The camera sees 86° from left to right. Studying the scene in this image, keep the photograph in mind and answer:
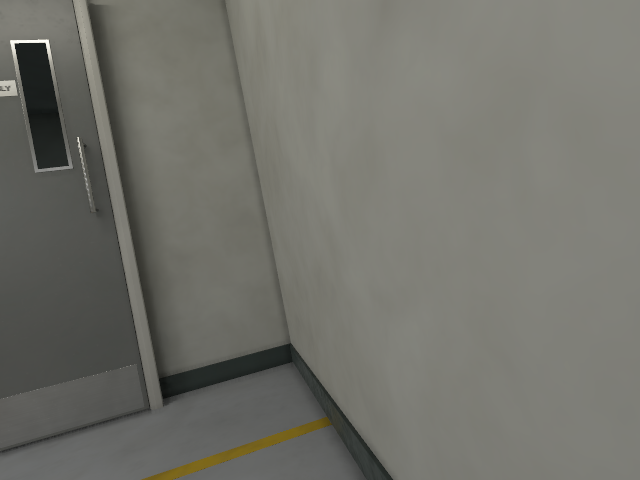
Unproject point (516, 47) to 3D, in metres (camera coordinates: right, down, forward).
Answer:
(0.152, -0.148, 0.263)

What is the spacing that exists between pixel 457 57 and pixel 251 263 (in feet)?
5.312

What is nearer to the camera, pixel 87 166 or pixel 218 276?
pixel 87 166

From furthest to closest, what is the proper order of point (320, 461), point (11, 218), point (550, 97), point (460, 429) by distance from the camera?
1. point (11, 218)
2. point (320, 461)
3. point (460, 429)
4. point (550, 97)

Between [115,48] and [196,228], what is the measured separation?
988 millimetres

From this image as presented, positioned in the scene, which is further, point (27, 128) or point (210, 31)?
point (210, 31)

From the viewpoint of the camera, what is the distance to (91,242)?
1551 millimetres

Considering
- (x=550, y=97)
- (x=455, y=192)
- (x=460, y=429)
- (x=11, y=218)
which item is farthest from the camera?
(x=11, y=218)

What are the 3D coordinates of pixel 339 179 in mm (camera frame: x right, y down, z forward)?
(39, -121, 685)

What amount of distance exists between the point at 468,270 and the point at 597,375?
139 millimetres

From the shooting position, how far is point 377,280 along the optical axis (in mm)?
597

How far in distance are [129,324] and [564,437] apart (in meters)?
1.696

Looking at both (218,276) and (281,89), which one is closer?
(281,89)

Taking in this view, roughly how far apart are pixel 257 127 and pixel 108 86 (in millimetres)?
807

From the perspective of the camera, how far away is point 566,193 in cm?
24.6

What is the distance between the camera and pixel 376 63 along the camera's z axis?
46.6cm

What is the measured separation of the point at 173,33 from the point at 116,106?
495 millimetres

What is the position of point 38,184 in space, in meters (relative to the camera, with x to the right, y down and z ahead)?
(-1.247, -0.246, 1.511)

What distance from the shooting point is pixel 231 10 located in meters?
1.706

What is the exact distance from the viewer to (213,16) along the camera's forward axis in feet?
6.087

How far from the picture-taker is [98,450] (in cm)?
128.2

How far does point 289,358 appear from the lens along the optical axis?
1.846 meters

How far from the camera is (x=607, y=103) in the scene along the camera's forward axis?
21.1 centimetres
